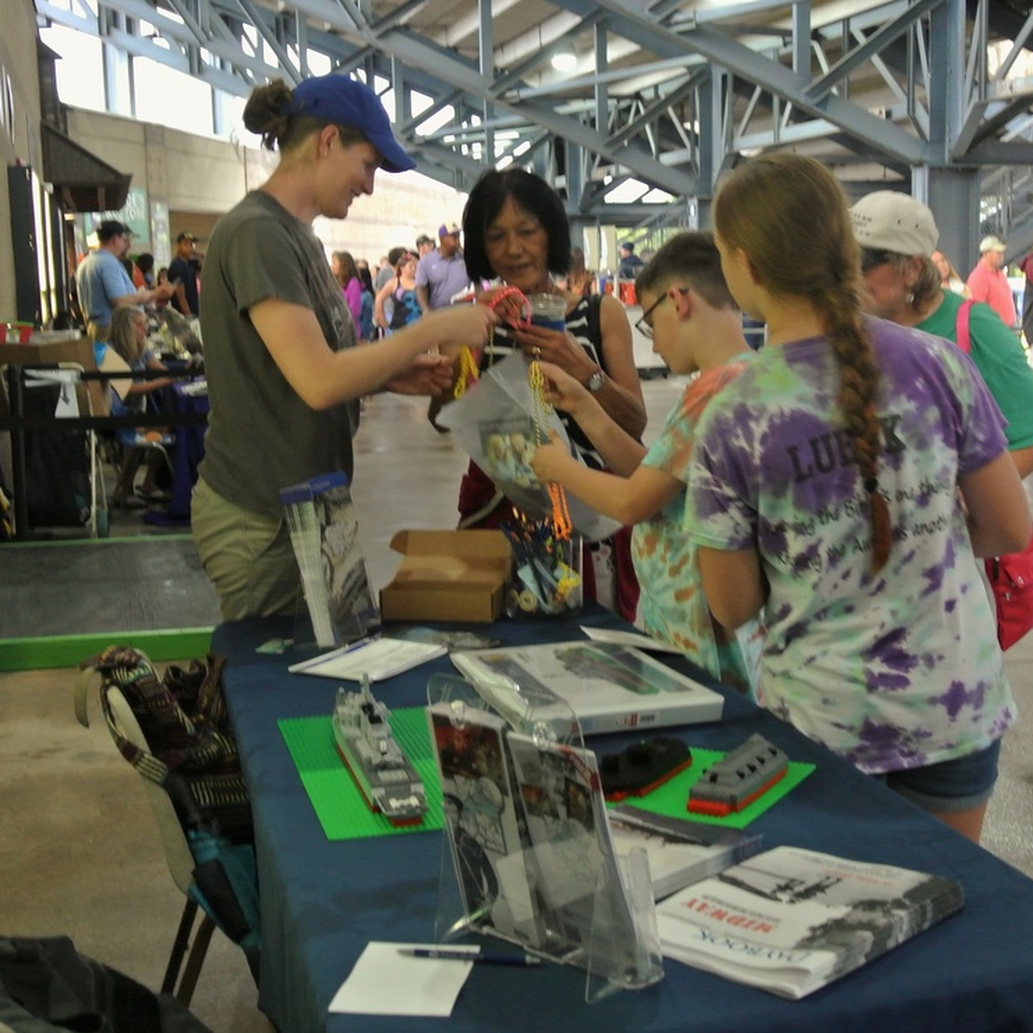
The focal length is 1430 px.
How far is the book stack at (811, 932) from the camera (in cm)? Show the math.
Endpoints: (656, 921), (963, 898)
Real size ≈ 29.6 cm
Apparent size = √((963 - 656)² + (921 - 898)²) = 308 px
Distance from the camera = focal length · real size / apparent size = 1430 · 29.6 / 308 = 137.4 cm
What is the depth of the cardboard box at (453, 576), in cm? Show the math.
Endpoints: (380, 591), (505, 591)
Real size ≈ 23.1 cm
Apparent size = 505 - 380 = 125 px
Distance from the camera = focal length · real size / apparent size = 1430 · 23.1 / 125 = 264.3 cm
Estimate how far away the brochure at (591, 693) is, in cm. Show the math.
Endpoints: (450, 655), (721, 715)
Real size ≈ 39.2 cm
Apparent size = √((721 - 450)² + (715 - 655)²) = 278 px
Distance from the camera = focal length · real size / apparent size = 1430 · 39.2 / 278 = 201.6 cm
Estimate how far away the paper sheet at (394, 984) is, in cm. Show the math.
Endpoints: (328, 1011), (478, 946)
Real size ≈ 14.9 cm
Apparent size = √((478 - 328)² + (1011 - 946)²) = 163 px
Distance from the camera = focal length · real size / apparent size = 1430 · 14.9 / 163 = 130.7 cm
